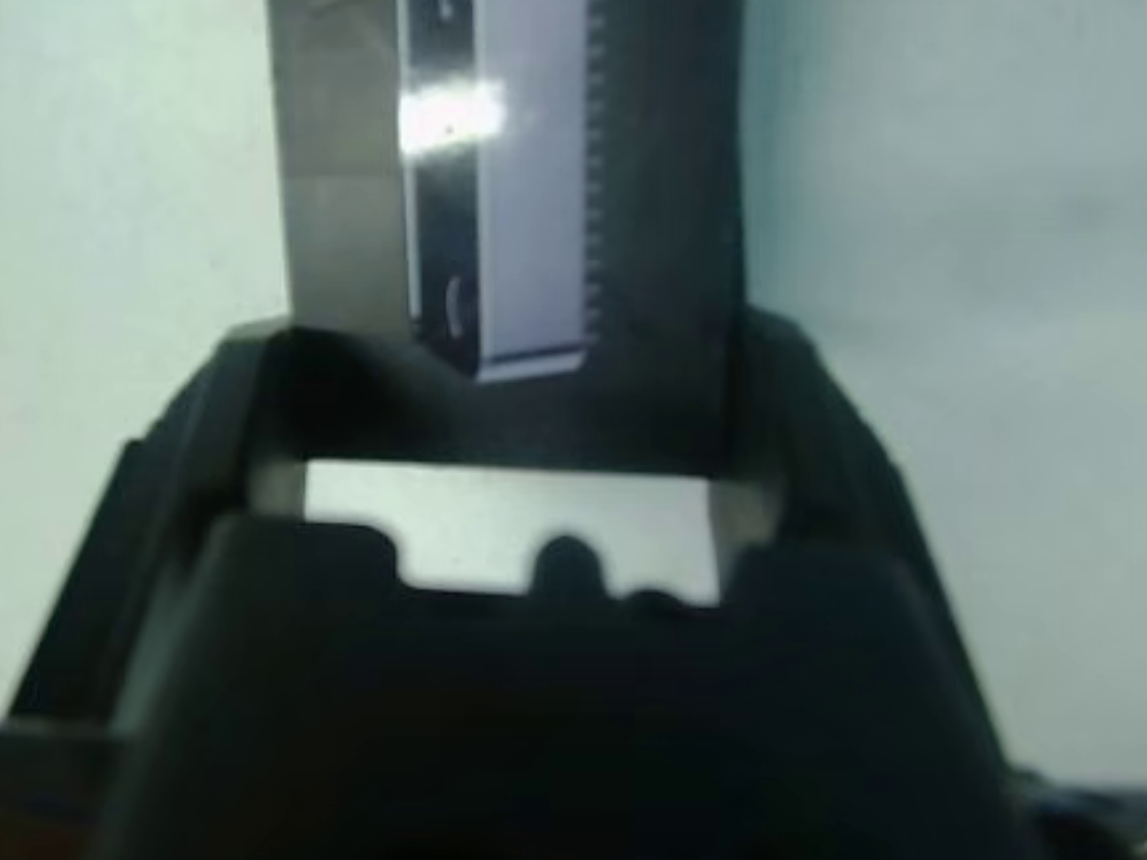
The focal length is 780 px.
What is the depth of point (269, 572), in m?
0.06
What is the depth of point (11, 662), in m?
0.19
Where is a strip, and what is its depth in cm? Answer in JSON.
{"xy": [511, 43], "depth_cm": 9.7}
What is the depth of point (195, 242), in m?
0.15
